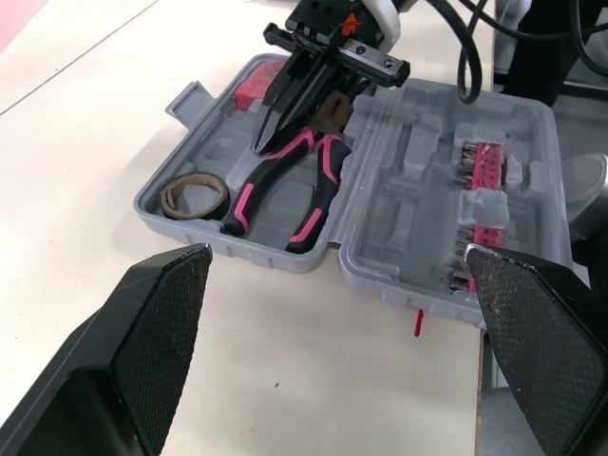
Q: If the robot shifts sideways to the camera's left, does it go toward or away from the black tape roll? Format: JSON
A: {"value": "toward"}
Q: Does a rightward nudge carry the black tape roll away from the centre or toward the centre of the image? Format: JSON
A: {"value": "toward the centre"}
